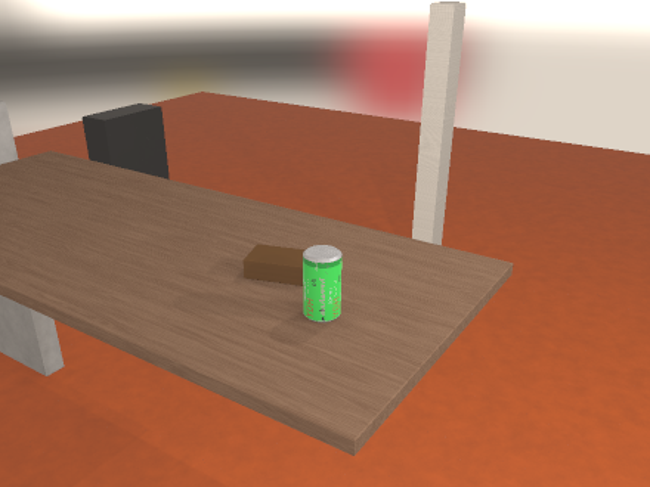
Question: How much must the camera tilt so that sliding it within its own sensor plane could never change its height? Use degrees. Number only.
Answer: 66

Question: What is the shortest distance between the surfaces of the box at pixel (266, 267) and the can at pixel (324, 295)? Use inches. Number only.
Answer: 3.1

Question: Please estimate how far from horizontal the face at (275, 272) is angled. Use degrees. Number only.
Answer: 89

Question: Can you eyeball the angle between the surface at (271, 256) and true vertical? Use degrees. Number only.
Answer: 89

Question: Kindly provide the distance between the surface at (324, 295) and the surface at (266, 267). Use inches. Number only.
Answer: 7.6

